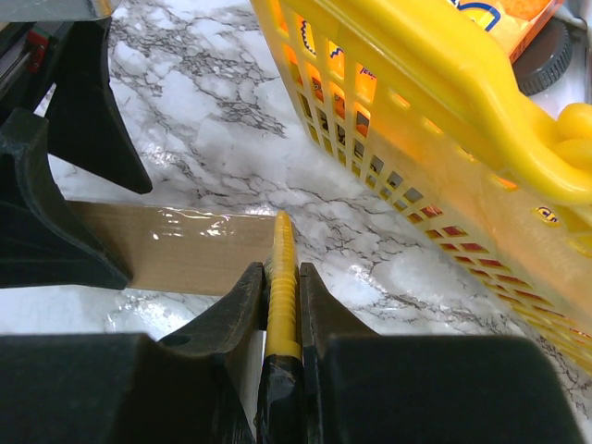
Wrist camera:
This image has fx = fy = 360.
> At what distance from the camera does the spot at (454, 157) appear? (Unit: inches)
That's 5.3 inches.
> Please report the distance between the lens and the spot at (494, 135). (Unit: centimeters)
The spot at (494, 135) sits about 7.6 centimeters away.
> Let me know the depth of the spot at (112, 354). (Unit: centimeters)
The spot at (112, 354) sits about 3.4 centimeters away.
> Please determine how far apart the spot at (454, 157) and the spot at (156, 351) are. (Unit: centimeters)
~12.7 centimeters
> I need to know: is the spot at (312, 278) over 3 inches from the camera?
yes
